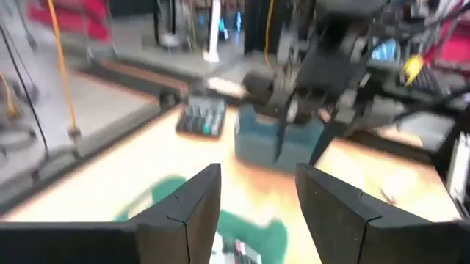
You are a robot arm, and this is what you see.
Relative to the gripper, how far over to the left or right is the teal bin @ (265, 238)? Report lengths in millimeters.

right 30 mm

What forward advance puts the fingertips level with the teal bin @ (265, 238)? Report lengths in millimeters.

approx. 171 mm

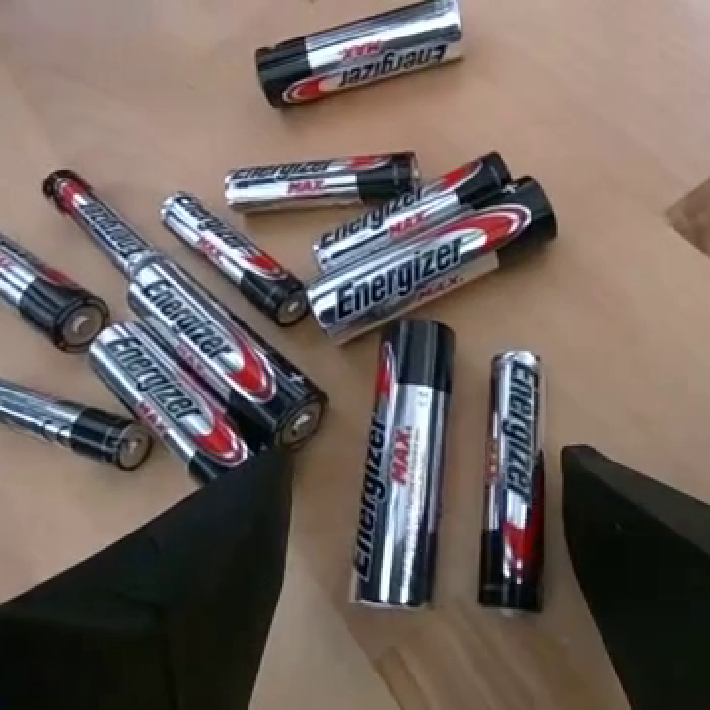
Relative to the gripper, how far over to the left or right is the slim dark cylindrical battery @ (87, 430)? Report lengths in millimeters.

left 69 mm

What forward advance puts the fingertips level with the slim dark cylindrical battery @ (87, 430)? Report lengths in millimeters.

approx. 18 mm

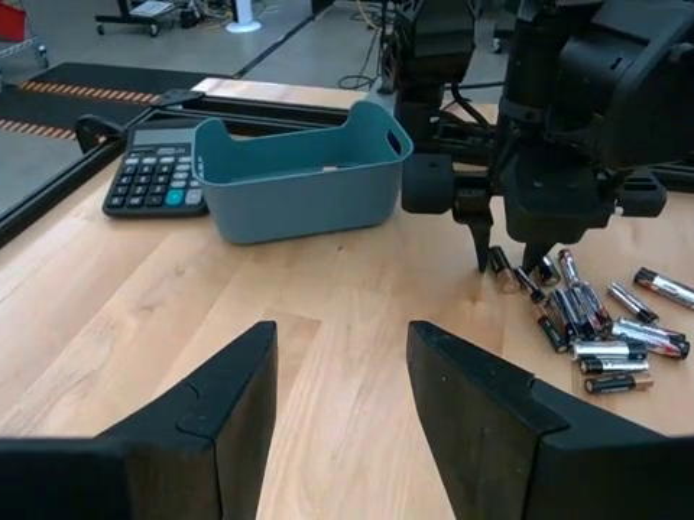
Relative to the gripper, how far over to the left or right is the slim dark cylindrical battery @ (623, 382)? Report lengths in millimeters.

right 210 mm

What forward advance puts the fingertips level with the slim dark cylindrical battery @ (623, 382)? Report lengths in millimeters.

approx. 178 mm

